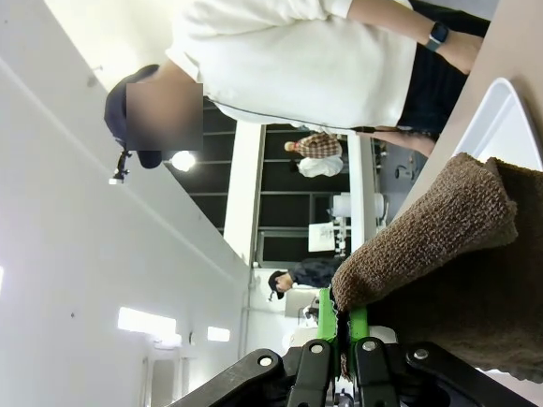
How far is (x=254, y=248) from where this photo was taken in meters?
6.544

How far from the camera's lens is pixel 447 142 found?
0.601 m

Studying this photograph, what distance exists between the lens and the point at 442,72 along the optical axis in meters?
0.670

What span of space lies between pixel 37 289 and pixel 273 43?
187.2 cm

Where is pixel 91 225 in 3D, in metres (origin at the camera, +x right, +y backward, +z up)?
(-1.281, -2.204, -0.155)

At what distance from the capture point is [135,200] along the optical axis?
109.79 inches

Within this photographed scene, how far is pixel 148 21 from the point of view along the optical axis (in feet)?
12.305

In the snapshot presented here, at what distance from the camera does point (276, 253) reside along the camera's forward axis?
21.711 ft

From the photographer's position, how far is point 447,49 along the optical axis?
1.873 ft

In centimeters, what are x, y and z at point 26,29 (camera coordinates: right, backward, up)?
(-150.0, -150.9, 107.2)

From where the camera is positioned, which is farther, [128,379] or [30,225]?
[128,379]

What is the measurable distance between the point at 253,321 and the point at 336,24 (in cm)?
584.0

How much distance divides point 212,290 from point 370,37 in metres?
4.172

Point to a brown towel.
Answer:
(467,256)

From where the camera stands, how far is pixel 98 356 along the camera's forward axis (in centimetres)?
206.7

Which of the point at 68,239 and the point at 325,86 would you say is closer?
the point at 325,86

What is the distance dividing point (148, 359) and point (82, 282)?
110.2 centimetres

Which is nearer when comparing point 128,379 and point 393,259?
point 393,259
